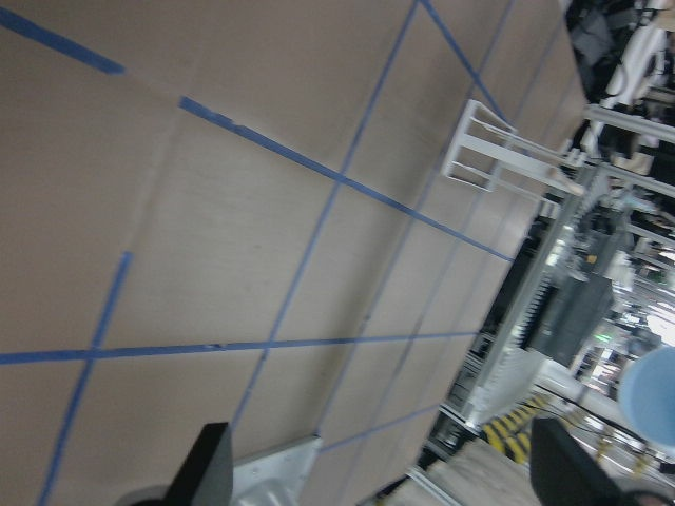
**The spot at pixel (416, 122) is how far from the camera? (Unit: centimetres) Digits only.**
69.3

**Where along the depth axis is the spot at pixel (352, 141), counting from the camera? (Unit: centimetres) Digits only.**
60.0

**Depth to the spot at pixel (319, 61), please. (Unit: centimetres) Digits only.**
49.9

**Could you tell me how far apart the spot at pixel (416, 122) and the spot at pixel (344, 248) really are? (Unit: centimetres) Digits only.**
20.5

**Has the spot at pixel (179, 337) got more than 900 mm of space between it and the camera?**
no

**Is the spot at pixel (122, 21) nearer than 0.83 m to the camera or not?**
yes

